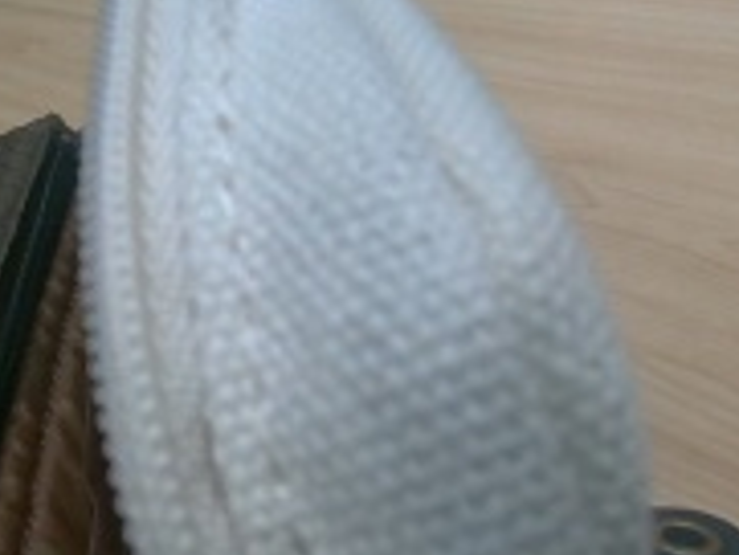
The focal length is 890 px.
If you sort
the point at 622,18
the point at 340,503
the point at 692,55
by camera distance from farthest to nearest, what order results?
the point at 622,18, the point at 692,55, the point at 340,503

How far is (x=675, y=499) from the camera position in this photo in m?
0.188

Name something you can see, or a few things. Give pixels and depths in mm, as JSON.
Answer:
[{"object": "cream woven panel", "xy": [357, 410], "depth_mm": 65}]

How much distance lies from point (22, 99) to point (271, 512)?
0.386 meters

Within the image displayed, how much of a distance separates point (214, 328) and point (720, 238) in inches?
8.17

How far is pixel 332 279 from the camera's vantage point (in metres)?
0.070

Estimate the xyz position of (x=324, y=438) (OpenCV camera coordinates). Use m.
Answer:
(-0.003, 0.012, 0.064)

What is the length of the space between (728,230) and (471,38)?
15.2 cm

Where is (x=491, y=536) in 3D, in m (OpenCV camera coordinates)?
(0.009, 0.018, 0.062)

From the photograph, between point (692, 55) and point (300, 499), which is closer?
point (300, 499)

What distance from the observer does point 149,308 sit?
69mm

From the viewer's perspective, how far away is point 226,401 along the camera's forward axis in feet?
0.215

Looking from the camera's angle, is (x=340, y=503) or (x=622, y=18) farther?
(x=622, y=18)

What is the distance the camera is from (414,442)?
0.210 ft

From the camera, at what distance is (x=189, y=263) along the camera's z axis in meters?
0.070

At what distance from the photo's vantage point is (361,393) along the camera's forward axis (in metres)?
0.065

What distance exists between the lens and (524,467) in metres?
0.064

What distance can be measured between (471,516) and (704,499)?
0.467 ft
